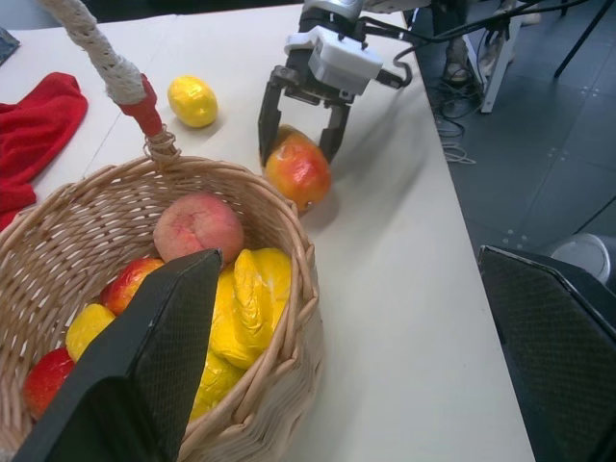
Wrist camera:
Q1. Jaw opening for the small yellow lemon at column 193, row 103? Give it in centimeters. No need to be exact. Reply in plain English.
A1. To fit around the small yellow lemon at column 193, row 103, the fingers should spread 6 centimeters.

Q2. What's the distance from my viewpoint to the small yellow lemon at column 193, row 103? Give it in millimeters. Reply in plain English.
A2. The small yellow lemon at column 193, row 103 is at a depth of 437 millimeters.

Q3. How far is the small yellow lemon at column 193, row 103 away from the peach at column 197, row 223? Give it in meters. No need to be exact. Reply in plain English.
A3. The real-world distance between the small yellow lemon at column 193, row 103 and the peach at column 197, row 223 is approximately 0.23 meters.

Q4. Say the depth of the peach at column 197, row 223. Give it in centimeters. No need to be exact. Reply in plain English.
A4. The peach at column 197, row 223 has a depth from the camera of 27 centimeters.

